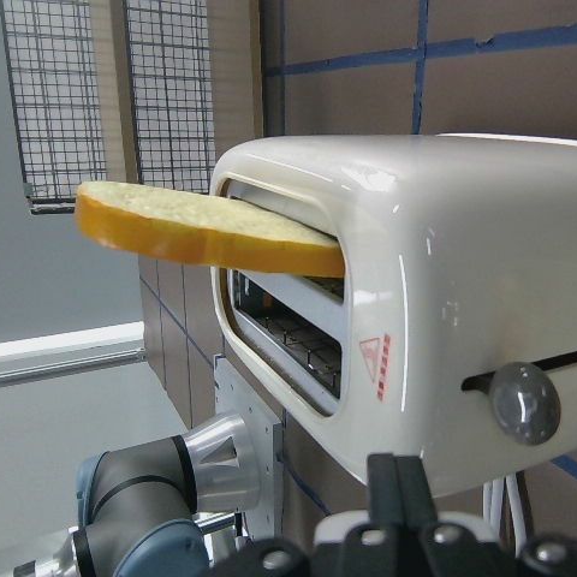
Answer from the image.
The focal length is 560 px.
i need the depth for the grey lever knob at pixel (523, 393)
16.1 centimetres.
Jaw opening for the grey lever knob at pixel (523, 393)?
2.0 centimetres.
